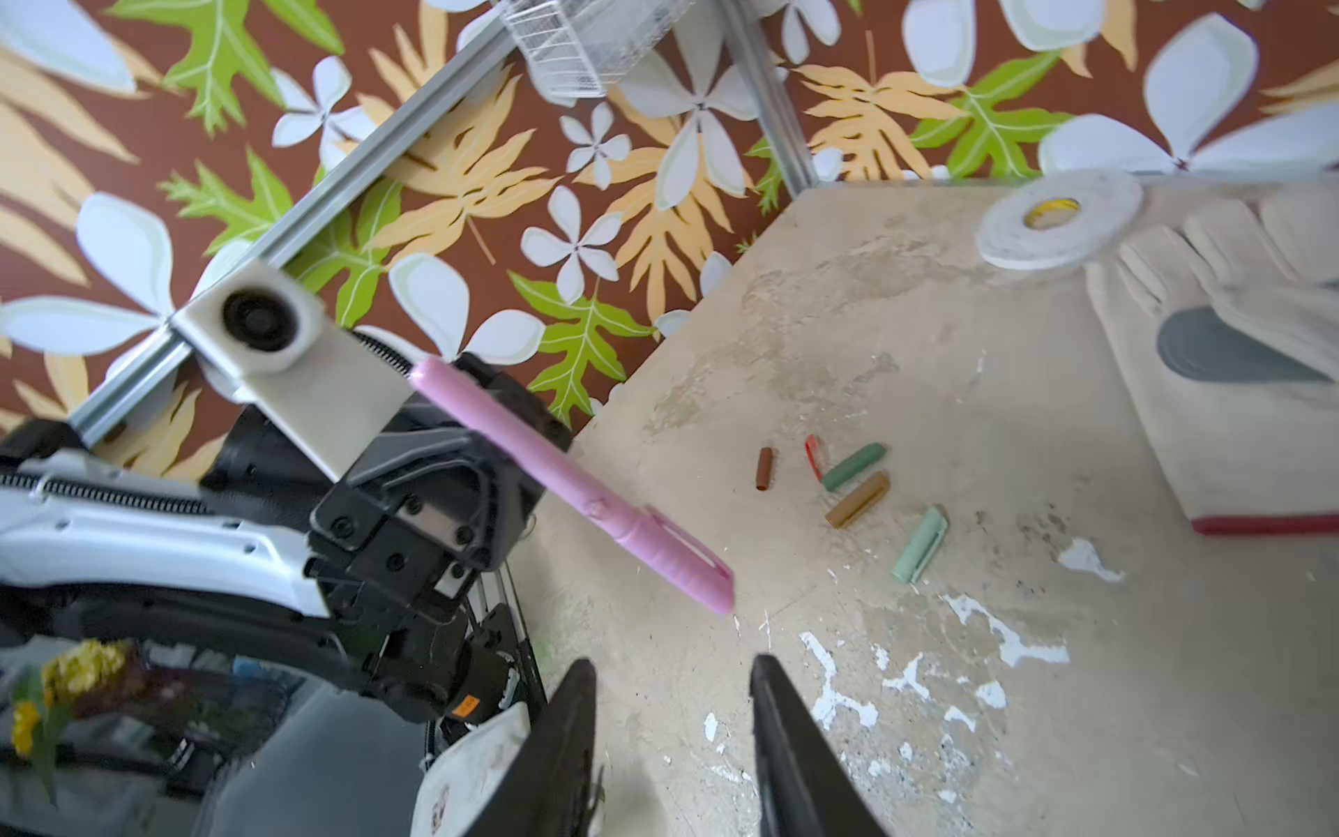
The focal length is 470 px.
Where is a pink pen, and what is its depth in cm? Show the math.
Location: (644, 530)
Opposite edges: (417, 365), (733, 598)
Span in pixels = √((733 − 417)² + (598 − 365)²) = 393 px
Real span ≈ 13.2 cm
Depth = focal length × real span ÷ span in pixels = 470 × 13.2 ÷ 393 = 15.8 cm
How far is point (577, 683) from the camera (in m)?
0.084
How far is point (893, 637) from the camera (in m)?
0.324
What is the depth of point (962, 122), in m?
0.547
